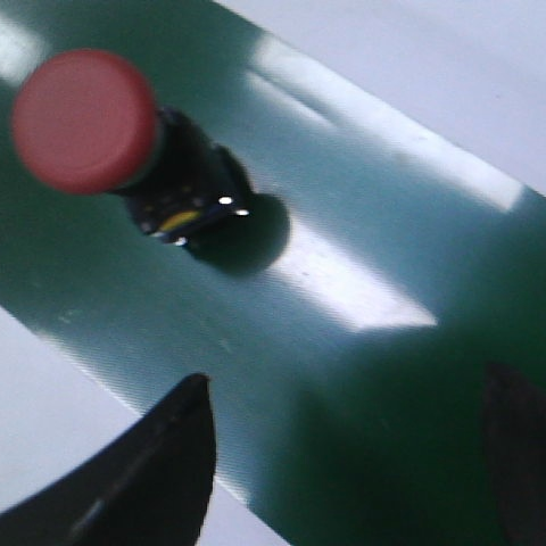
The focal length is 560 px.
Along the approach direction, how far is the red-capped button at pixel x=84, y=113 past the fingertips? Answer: That'd be 31 millimeters.
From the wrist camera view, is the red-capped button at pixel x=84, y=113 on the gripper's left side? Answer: Yes
